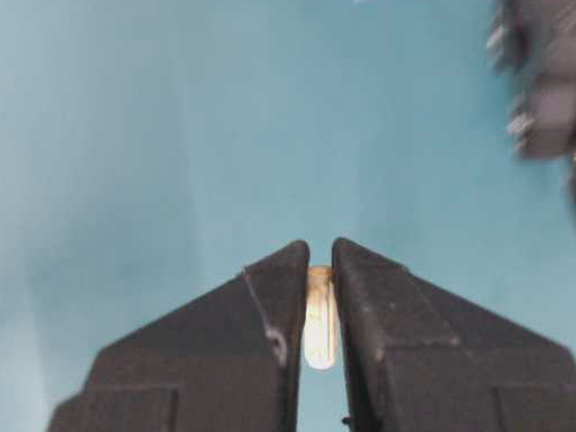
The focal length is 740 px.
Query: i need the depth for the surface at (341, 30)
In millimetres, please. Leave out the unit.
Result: 265
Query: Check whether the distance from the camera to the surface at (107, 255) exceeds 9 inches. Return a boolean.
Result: true
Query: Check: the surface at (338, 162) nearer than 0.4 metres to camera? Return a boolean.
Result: true
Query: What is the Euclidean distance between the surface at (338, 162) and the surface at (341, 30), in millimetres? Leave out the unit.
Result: 48
